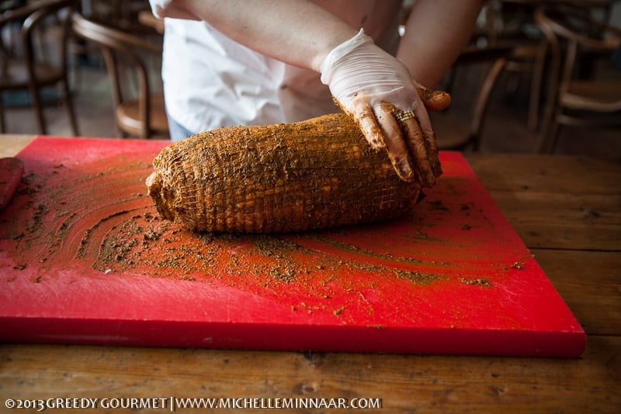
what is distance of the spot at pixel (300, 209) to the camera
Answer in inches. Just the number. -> 34
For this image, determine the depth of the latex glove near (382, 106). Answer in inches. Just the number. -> 33
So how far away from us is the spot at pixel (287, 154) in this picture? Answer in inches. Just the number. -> 34
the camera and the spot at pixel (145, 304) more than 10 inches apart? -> Yes
